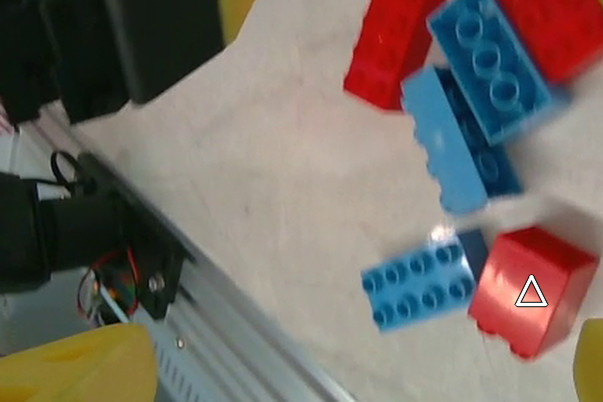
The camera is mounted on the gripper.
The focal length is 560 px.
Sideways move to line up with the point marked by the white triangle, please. right: 65 millimeters
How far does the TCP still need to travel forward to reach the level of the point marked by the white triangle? 95 millimeters
